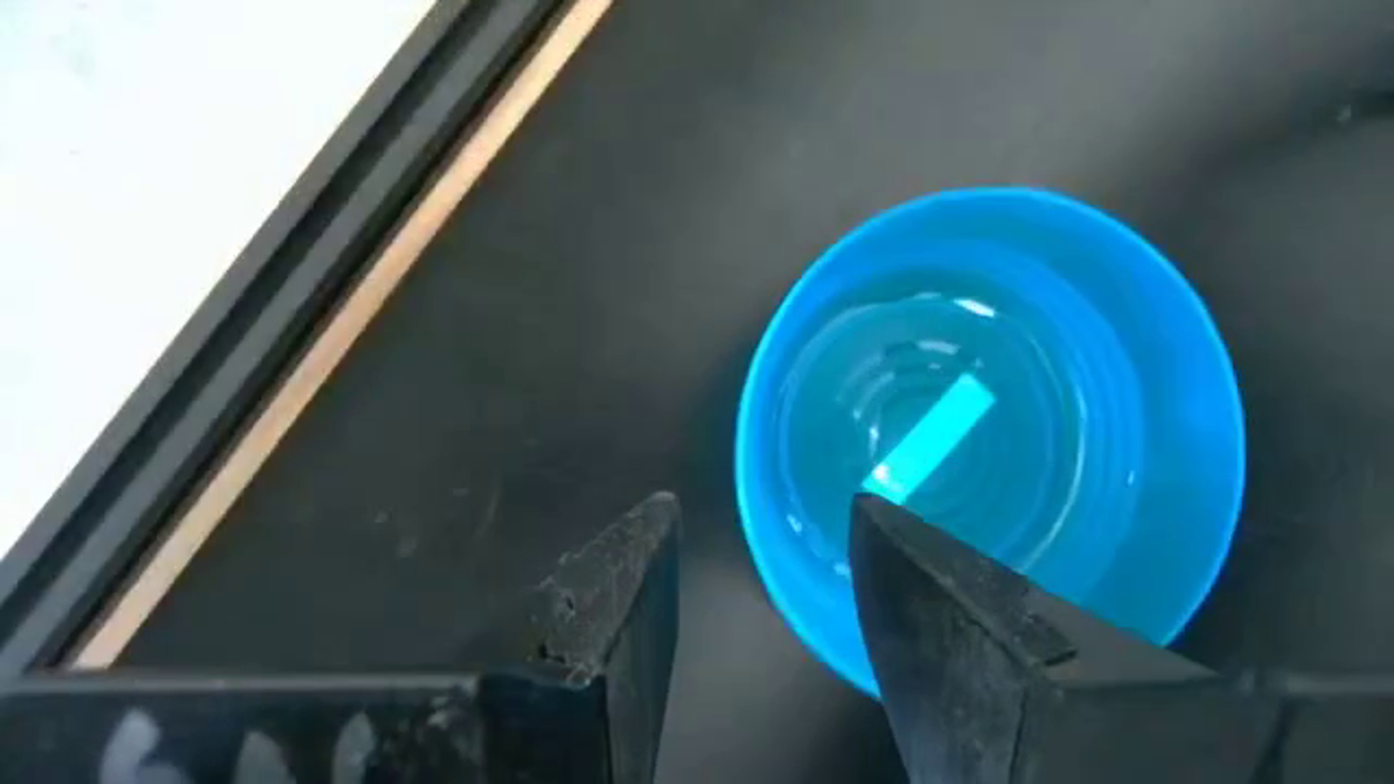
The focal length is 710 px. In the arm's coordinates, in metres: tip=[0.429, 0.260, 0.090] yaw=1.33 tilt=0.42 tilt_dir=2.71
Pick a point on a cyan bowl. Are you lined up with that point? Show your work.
Cyan bowl: at (992, 425)
Spot straight below the gripper: (740, 503)
Gap right in the picture ≈ 0.075 m
Gap up in the picture ≈ 0.016 m
Picture right, in the arm's axes = (cos(yaw), sin(yaw)) = (cos(1.33), sin(1.33)) = (0.238, 0.971)
Picture up, in the arm's axes = (-sin(yaw), cos(yaw)) = (-0.971, 0.238)
Move = gap right · picture right + gap up · picture up = 0.075 · (0.238, 0.971) + 0.016 · (-0.971, 0.238) = (0.002, 0.077) m
Target = tip + move = (0.429, 0.260) + (0.002, 0.077) = (0.431, 0.337) m
Distance to move = √(0.002² + 0.077²) = 0.077 m
Lined up (within 0.02 m)? 0.077 ≥ 0.02, so no
